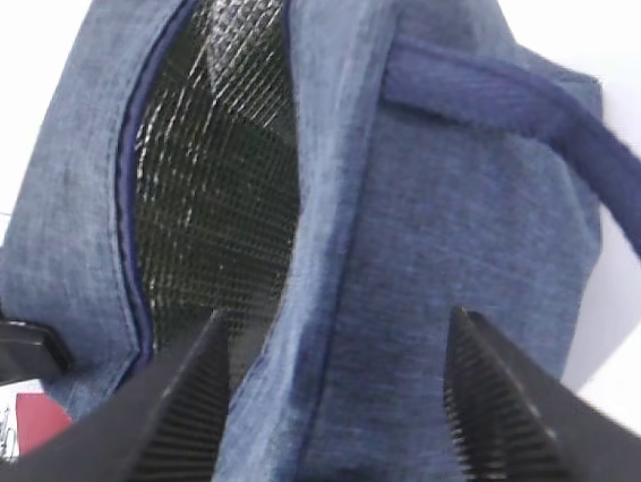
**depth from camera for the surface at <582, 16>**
28.2 centimetres.

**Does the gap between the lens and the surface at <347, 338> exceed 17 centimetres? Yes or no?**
No.

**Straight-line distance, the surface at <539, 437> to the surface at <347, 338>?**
4.8 centimetres.

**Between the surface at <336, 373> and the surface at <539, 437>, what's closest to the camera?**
The surface at <539, 437>.

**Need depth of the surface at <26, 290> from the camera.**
19.5 centimetres.

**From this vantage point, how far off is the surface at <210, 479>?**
11.1 centimetres.

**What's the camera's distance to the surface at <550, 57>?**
29.3 centimetres.

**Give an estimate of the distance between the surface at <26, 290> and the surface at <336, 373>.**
13.1 centimetres.

